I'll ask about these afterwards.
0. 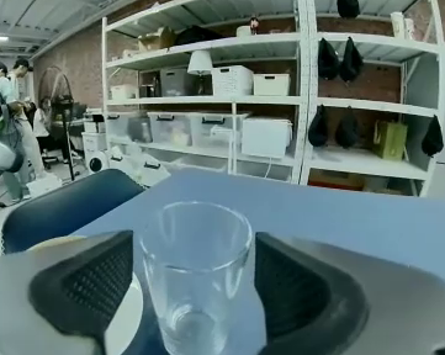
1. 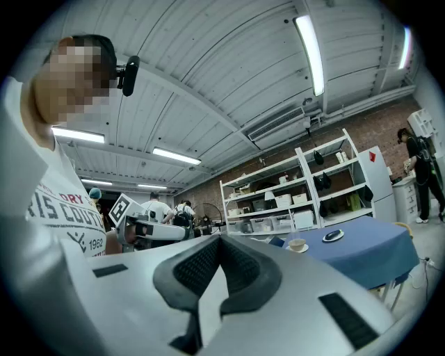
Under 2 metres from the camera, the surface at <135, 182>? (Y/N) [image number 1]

N.

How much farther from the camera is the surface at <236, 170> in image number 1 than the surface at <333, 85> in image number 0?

1.75 metres.

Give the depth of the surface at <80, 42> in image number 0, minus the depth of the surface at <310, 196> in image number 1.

0.31 metres.

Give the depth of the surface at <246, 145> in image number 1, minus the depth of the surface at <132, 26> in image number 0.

1.54 metres.

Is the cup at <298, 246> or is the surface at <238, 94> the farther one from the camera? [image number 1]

The surface at <238, 94>.

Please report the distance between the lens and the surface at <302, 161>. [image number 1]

1.56 metres.

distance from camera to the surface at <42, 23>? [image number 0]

1.73 metres.

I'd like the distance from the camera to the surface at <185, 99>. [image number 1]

1.34 metres.

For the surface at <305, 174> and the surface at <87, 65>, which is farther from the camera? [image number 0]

The surface at <87, 65>.

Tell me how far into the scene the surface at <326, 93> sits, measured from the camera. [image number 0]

1.52 metres.

